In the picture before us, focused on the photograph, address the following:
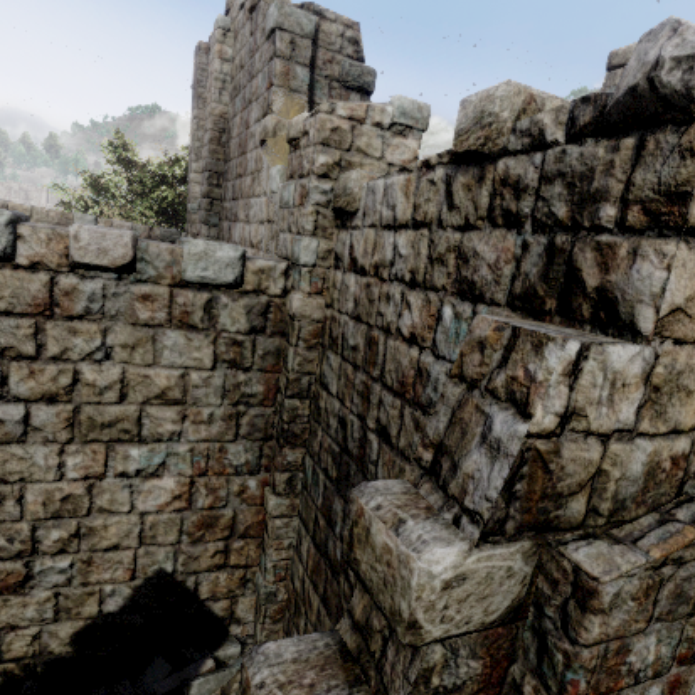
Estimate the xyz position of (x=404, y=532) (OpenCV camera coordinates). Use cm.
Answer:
(26, 84, 236)

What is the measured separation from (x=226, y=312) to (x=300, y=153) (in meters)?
2.15

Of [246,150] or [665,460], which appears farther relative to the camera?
[246,150]

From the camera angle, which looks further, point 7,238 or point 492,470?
point 7,238

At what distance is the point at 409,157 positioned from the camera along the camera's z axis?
265 inches

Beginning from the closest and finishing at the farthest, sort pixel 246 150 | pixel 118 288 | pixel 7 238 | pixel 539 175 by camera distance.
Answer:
1. pixel 539 175
2. pixel 7 238
3. pixel 118 288
4. pixel 246 150

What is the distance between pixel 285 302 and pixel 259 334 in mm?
509

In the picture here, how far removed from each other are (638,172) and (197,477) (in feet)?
19.9

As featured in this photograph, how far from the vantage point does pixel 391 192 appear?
5.14 m

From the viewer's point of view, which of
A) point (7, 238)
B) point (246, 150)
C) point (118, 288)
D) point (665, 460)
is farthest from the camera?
point (246, 150)

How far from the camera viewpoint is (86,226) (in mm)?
5956

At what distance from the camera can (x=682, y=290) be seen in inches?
93.3

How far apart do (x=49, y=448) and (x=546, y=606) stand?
5788 millimetres

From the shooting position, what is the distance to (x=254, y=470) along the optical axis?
724cm

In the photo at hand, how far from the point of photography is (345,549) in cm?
284

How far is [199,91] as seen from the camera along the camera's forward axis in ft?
62.0

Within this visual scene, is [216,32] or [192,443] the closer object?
[192,443]

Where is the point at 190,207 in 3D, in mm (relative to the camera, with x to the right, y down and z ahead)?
(-5299, -4717, 19522)

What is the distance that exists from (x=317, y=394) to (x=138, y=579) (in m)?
3.35

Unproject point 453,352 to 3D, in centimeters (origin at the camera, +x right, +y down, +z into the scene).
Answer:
(79, 5, 391)

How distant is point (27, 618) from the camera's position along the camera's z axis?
6.58 metres

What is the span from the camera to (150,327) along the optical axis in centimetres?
641

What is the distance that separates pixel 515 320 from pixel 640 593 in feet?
4.73
